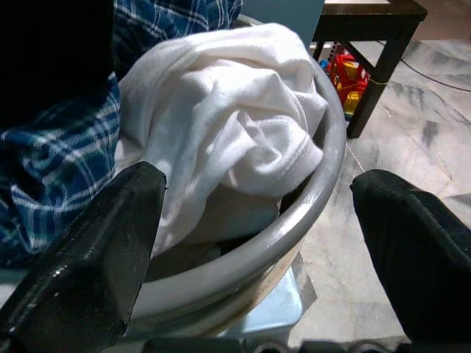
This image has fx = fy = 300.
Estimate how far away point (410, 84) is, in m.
1.27
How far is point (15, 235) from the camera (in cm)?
10.8
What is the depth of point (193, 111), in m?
0.13
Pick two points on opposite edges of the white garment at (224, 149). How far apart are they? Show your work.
Physical size ≈ 10.8 cm
Opposite edges: (197, 33), (244, 234)
Apparent size = √((244 - 197)² + (234 - 33)²) = 206 px
